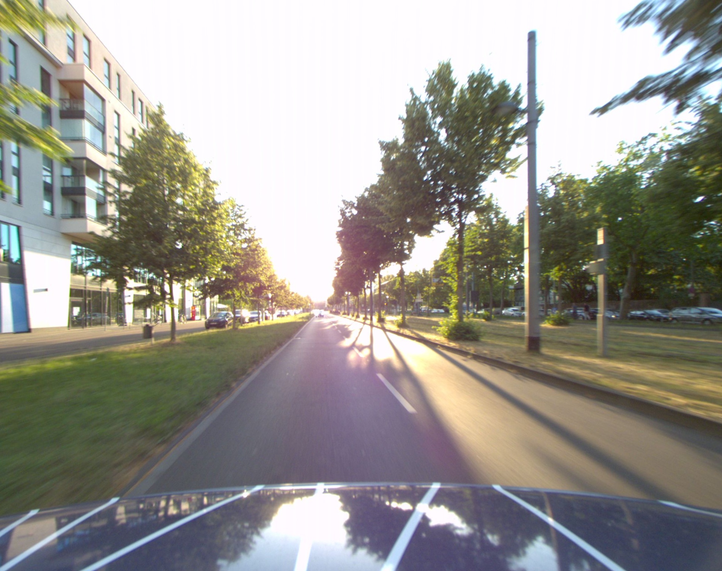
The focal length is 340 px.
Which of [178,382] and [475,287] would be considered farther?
[475,287]

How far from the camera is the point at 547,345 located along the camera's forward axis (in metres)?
13.8

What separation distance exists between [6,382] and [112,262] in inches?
255

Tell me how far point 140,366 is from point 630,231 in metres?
41.9

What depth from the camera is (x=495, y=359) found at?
9612 mm

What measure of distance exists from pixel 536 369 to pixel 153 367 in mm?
9352

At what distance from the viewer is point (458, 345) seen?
42.2 feet

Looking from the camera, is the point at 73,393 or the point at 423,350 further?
the point at 423,350

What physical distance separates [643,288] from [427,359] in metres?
57.4

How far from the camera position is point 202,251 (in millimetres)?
12161

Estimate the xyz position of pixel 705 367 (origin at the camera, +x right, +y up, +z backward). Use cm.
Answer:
(792, -196, -891)

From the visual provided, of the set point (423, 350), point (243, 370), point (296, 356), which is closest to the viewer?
point (243, 370)

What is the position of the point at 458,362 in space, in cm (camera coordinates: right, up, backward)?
(273, -223, -1012)

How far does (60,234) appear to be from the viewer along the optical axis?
75.6ft

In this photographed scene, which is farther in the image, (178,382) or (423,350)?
(423,350)

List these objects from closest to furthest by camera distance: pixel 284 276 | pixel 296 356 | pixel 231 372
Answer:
pixel 231 372, pixel 296 356, pixel 284 276

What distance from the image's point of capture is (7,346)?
44.7ft

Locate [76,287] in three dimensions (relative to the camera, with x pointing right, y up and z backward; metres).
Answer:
(-22.52, -0.09, -24.49)

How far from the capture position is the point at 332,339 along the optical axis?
1883 centimetres

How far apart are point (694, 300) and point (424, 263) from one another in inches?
1183

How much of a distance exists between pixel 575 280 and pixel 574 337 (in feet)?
158

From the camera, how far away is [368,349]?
13732mm

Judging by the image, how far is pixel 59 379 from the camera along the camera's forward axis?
21.2 ft
